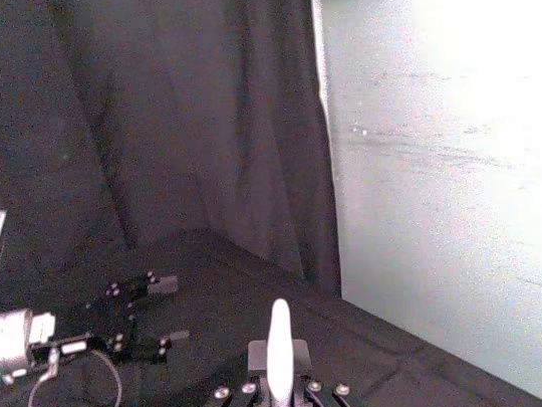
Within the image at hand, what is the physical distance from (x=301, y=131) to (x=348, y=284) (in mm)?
407

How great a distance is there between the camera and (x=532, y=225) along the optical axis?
2.070 ft

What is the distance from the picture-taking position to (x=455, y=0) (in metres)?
0.61

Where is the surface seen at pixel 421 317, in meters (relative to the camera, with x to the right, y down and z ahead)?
(0.319, 0.242, 0.856)

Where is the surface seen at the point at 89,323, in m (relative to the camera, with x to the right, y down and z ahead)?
(-0.184, 0.122, 0.391)

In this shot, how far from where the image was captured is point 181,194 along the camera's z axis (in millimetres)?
863

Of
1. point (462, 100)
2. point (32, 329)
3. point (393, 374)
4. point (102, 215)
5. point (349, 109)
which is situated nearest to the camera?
point (32, 329)

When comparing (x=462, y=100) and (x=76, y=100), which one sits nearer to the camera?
(x=462, y=100)

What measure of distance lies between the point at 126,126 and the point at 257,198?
0.33m

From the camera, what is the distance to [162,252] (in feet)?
2.66

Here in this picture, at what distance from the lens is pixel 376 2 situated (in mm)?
713

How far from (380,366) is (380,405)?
5.1 centimetres

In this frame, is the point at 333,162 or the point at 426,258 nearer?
the point at 426,258

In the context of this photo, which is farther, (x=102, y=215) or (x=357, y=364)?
(x=102, y=215)

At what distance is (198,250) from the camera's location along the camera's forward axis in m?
0.80

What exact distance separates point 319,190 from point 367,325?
0.42 meters

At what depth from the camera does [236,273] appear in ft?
2.30

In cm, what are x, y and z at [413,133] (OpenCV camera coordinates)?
(26.1, -12.9, 74.1)

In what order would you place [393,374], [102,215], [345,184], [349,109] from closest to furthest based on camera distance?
1. [393,374]
2. [102,215]
3. [349,109]
4. [345,184]

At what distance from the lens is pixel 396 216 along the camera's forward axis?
0.83 meters

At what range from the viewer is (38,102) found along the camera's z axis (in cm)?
66.9

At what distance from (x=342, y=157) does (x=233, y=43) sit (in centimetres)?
33.7

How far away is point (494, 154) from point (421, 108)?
0.14 m
